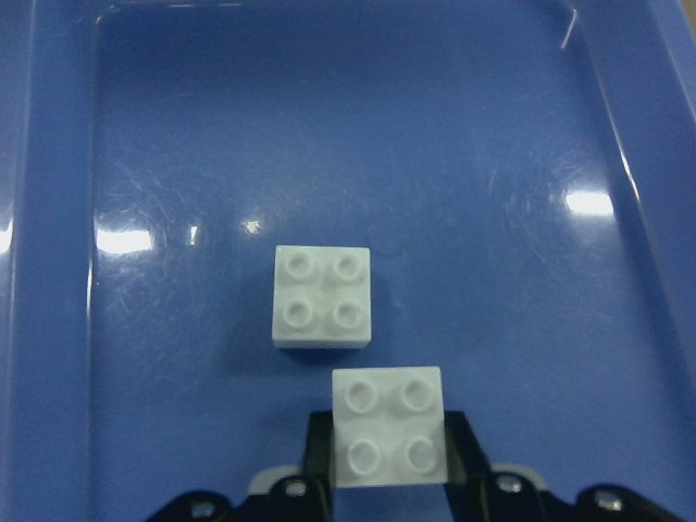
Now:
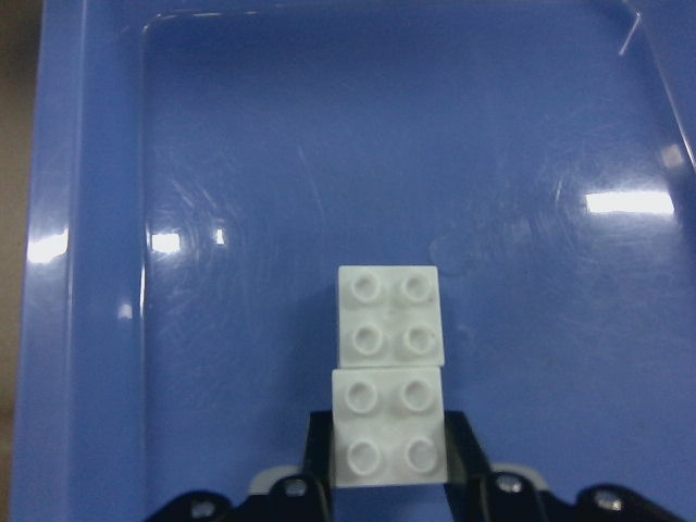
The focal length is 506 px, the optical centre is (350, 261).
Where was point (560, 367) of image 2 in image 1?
[488, 341]
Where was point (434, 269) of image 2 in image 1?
[366, 250]
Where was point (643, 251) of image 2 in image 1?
[571, 234]
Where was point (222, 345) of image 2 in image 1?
[166, 321]
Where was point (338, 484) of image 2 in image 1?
on the gripper
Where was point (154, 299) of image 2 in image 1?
[102, 277]
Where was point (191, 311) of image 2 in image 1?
[137, 289]
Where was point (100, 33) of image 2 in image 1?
[51, 23]
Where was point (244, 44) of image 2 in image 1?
[195, 35]
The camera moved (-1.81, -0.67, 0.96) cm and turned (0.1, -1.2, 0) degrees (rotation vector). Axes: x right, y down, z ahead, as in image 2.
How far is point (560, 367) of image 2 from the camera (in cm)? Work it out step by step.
Same point in image 1: (488, 341)
Lens distortion: small
Corrected for the turn = (488, 341) rotated by (-0.1, 1.2, 0) degrees = (499, 342)
Shift in x = 499 - 560 = -61 px
Pixels from centre = 499 - 350 = 149 px
Depth = (focal length * move right - pixels from centre * move ahead) / shift = (506 * (-1.81) - 149 * 0.96) / (-61) = (-915.86 - 143.04) / (-61) = -1058.9 / (-61) = 17.4 cm
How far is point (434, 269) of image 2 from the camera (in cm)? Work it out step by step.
Same point in image 1: (366, 250)
Lens distortion: small
Corrected for the turn = (366, 250) rotated by (-0.1, 1.2, 0) degrees = (377, 251)
Shift in x = 377 - 434 = -57 px
Pixels from centre = 377 - 350 = 27 px
Depth = (focal length * move right - pixels from centre * move ahead) / shift = (506 * (-1.81) - 27 * 0.96) / (-57) = (-915.86 - 25.92) / (-57) = -941.78 / (-57) = 16.5 cm
